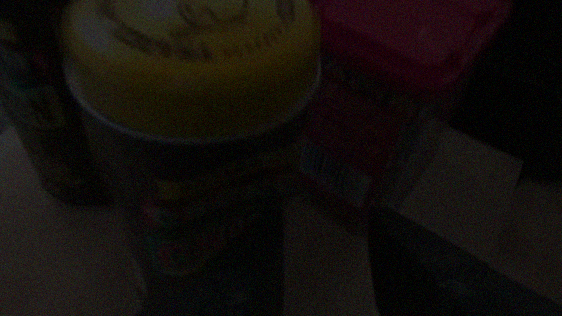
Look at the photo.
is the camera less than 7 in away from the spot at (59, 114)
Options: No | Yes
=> Yes
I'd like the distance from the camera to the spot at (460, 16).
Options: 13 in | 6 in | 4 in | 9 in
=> 6 in
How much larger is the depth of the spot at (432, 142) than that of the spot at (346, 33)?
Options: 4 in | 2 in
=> 2 in
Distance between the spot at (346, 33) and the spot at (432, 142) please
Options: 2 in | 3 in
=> 3 in
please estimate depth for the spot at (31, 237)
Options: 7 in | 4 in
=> 7 in
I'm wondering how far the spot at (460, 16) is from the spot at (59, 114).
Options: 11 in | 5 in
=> 5 in
